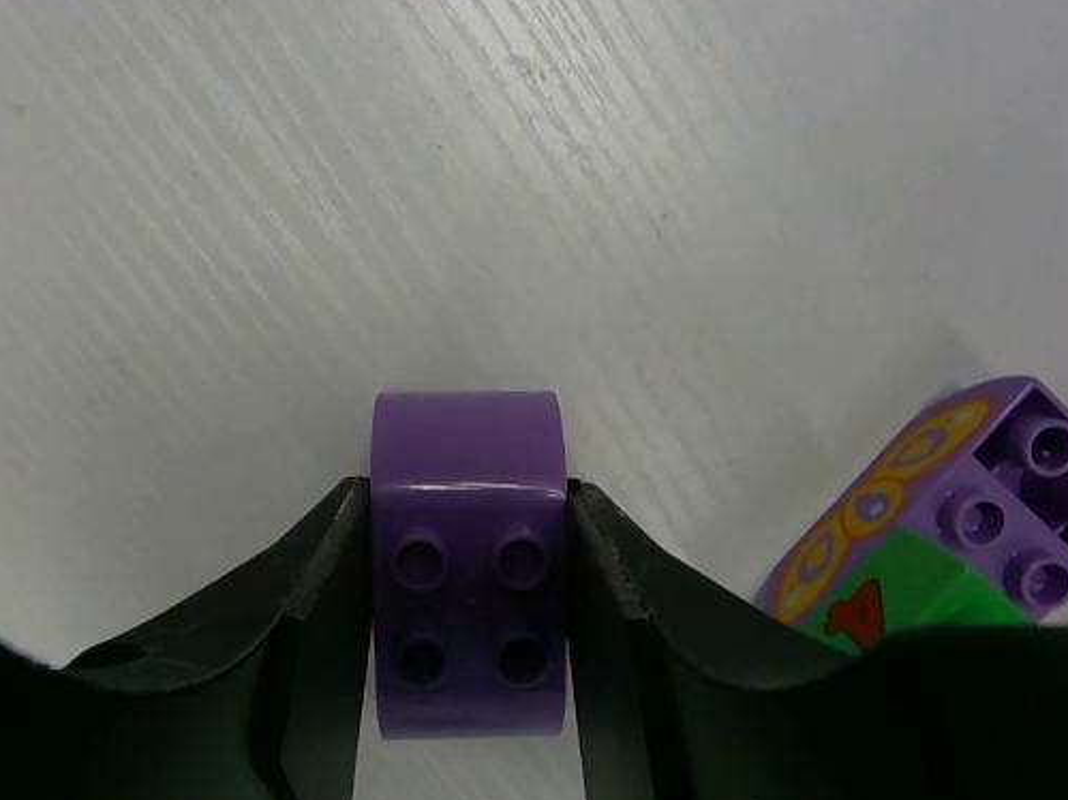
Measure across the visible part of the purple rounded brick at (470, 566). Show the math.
True size ≈ 5.5 cm
Endpoints: (467, 393), (473, 735)
Size in pixels = √((473 - 467)² + (735 - 393)²) = 342 px
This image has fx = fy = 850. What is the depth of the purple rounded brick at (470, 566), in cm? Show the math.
Depth = focal length × true size / size in pixels = 850 × 5.5 / 342 = 13.7 cm
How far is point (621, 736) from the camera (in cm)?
8.4
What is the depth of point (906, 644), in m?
0.03
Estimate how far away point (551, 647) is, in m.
0.13
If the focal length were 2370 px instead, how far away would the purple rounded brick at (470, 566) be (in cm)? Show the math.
Depth = focal length × true size / size in pixels = 2370 × 5.5 / 342 = 38.1 cm
